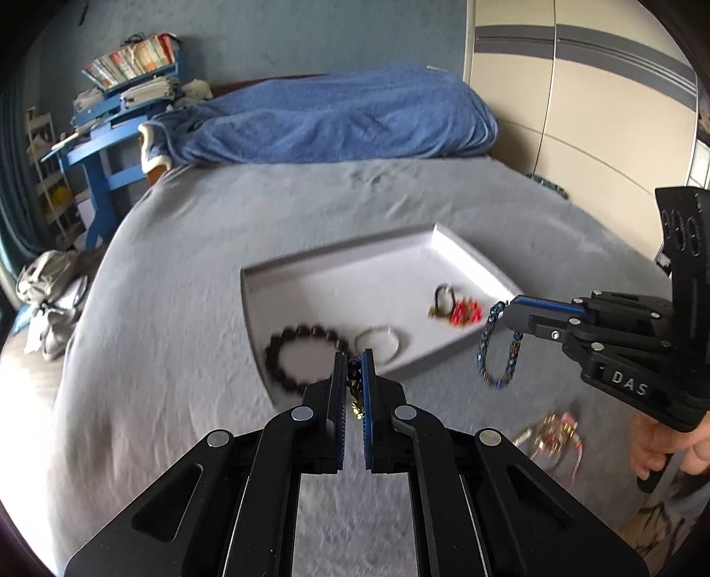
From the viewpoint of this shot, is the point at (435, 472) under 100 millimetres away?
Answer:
yes
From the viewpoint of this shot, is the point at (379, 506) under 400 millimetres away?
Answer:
yes
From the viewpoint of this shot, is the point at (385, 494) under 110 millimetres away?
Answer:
no
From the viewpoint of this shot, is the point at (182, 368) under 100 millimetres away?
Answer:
no
